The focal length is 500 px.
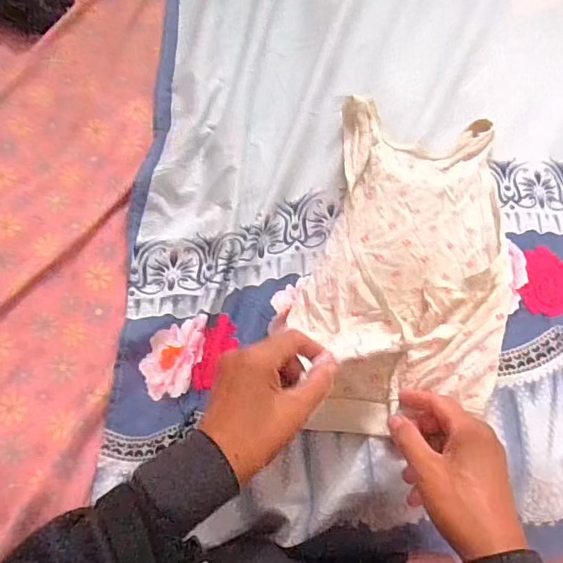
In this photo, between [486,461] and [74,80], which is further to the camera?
[74,80]

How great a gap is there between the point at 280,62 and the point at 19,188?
1.140ft

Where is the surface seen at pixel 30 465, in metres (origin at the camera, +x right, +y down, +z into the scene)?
(-0.226, 0.165, 0.451)

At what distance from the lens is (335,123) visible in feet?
1.870

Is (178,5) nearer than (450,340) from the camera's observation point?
No

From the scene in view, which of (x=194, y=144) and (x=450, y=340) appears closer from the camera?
(x=450, y=340)

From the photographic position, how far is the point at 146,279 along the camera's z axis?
52.4 cm

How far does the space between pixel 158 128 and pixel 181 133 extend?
3.4 cm

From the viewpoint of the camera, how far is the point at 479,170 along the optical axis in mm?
535

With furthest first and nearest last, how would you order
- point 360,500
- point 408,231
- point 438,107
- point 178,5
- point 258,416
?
point 178,5, point 438,107, point 408,231, point 360,500, point 258,416

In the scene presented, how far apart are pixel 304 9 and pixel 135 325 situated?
1.580ft

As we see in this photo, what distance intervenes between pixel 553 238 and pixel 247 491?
1.337 ft

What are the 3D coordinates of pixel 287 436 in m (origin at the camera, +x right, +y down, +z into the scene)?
(0.004, 0.113, 0.365)

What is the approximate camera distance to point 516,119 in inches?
23.05

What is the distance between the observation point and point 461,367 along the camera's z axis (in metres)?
0.456

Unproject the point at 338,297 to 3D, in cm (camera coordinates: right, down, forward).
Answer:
(5.7, 1.6, 49.6)

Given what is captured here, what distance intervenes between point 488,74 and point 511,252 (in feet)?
0.807

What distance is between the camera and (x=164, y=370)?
19.57 inches

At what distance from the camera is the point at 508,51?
637 millimetres

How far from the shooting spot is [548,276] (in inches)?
20.24

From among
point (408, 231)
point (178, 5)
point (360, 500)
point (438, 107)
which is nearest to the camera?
point (360, 500)

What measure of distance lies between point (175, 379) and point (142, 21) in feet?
1.520

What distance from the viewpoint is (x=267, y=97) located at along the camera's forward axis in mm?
616
